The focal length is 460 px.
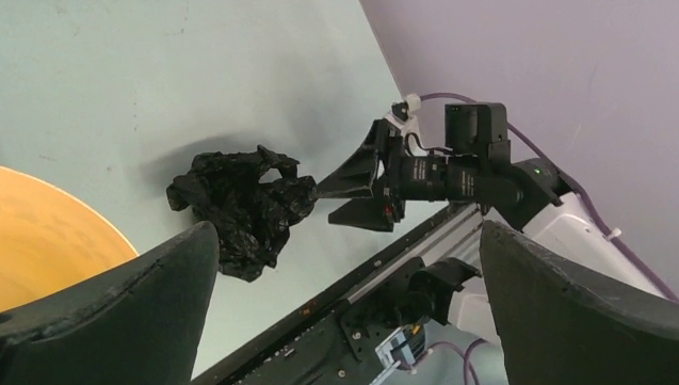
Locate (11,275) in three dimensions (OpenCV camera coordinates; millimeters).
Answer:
(-290, 73, 412)

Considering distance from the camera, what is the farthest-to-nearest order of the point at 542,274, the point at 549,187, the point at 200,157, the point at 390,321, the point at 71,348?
the point at 390,321 > the point at 200,157 > the point at 549,187 > the point at 542,274 > the point at 71,348

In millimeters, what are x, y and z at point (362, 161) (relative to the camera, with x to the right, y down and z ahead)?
(29, -37, 547)

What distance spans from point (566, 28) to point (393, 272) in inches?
18.23

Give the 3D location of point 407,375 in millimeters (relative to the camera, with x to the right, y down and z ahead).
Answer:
(104, 277, 697)

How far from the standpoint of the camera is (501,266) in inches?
5.03

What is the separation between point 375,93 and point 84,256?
585mm

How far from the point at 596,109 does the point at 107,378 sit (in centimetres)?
77.0

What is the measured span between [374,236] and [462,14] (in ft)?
1.367

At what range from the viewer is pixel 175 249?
11.8 cm

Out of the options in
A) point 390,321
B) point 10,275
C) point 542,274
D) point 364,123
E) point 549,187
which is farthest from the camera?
point 364,123

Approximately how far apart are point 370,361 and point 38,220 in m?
0.479

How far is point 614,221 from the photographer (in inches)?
28.95

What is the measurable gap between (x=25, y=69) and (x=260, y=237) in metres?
0.301

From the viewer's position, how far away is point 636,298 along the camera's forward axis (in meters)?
0.083

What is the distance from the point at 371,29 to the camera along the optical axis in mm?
849

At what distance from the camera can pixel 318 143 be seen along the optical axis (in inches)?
27.47

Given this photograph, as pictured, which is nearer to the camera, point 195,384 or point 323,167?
point 195,384

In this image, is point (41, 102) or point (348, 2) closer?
point (41, 102)

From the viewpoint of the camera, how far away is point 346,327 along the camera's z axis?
64.0 centimetres

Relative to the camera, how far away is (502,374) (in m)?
0.827

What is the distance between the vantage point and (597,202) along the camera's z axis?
2.439 ft
